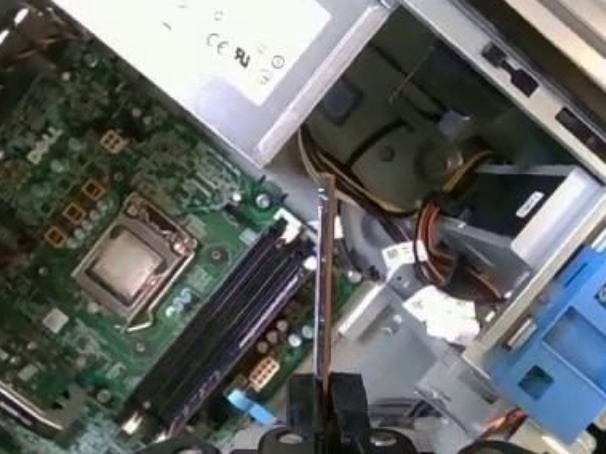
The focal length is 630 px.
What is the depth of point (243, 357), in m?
0.385
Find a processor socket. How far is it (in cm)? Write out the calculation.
Pixel: (143, 250)
Edges: (101, 304), (167, 216)
Apparent span = √((167 − 101)² + (304 − 216)²) = 110 px
Physical span ≈ 6.7 cm
Distance = focal length × physical span ÷ apparent span = 630 × 6.7 ÷ 110 = 38.4 cm
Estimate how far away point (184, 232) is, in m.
0.382
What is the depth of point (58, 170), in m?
0.372
